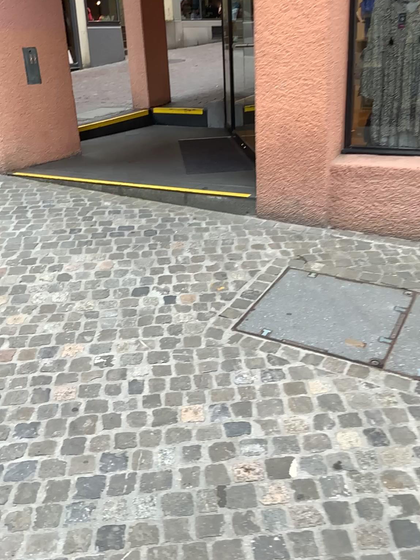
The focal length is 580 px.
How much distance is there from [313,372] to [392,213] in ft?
5.05

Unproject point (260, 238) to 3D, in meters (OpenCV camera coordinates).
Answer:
(0.32, -0.27, 3.68)

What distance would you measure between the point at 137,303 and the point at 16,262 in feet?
3.10

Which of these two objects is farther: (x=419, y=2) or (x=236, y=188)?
(x=236, y=188)

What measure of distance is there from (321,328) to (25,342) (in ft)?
4.54

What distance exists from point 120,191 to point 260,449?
9.57 ft

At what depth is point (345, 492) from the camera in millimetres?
1887

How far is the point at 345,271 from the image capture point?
3261 mm

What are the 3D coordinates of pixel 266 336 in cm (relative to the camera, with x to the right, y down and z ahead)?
(26, 26, 271)

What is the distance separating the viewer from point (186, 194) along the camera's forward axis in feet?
14.3

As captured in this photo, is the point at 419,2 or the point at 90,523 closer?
the point at 90,523

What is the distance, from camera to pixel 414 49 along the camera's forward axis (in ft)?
12.0

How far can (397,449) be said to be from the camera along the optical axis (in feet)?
6.71

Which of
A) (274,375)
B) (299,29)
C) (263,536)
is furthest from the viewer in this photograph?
(299,29)

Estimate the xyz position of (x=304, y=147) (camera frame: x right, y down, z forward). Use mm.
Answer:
(605, -845, 3686)

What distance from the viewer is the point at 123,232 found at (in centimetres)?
388

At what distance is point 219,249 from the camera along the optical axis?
11.7ft

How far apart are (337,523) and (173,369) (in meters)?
0.98

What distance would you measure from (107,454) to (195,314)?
0.97 metres

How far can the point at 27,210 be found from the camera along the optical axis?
4.28 metres

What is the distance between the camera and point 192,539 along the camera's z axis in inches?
69.1

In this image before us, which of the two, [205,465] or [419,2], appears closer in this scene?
[205,465]

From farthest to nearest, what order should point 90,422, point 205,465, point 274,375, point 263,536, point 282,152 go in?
point 282,152, point 274,375, point 90,422, point 205,465, point 263,536
